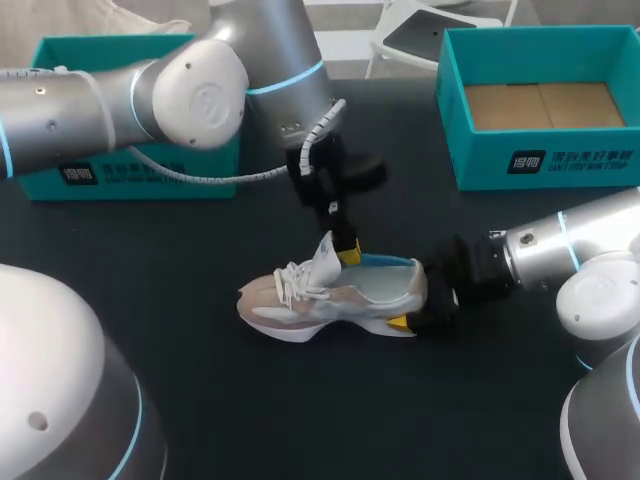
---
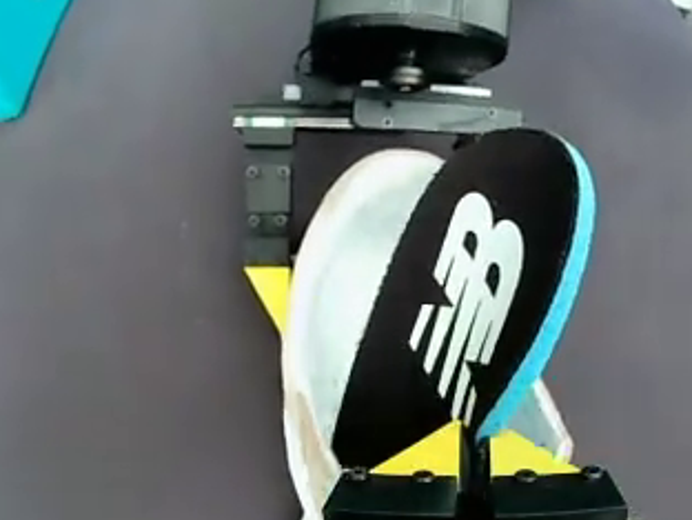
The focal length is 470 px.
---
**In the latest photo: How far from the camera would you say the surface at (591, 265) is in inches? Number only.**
10.8

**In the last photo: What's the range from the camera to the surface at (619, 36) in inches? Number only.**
14.2

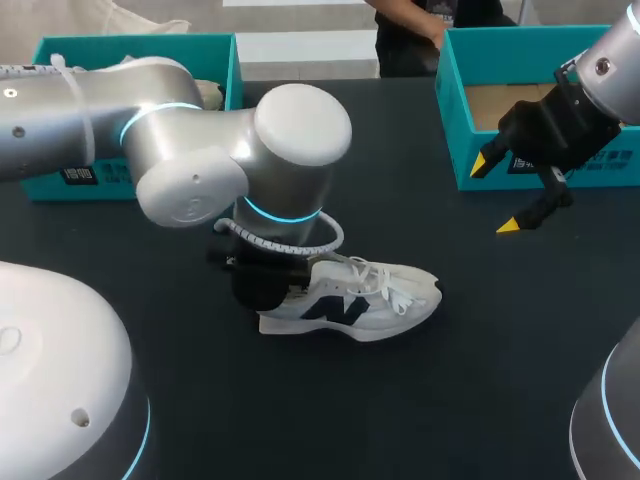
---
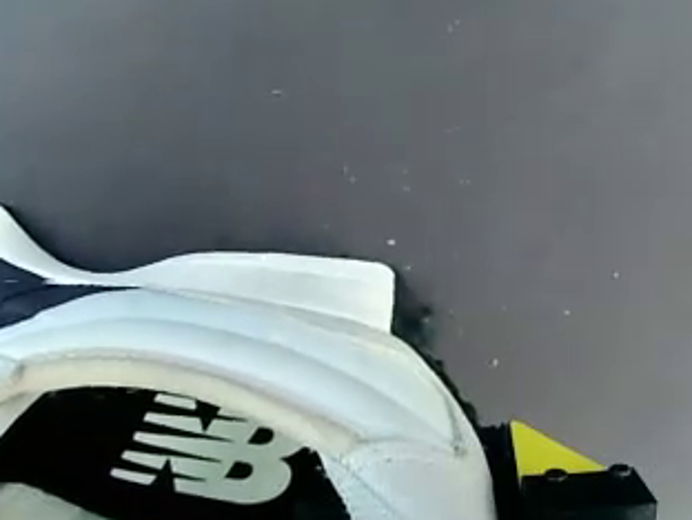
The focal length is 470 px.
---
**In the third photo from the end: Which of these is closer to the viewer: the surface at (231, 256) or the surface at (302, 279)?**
surface at (302, 279)

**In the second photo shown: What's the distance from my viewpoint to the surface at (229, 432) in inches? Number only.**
8.9

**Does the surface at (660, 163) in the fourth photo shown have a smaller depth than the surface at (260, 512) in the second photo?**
Yes.

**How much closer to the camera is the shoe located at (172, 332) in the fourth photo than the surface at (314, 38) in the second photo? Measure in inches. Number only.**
2.2

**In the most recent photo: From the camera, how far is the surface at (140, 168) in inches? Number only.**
6.0

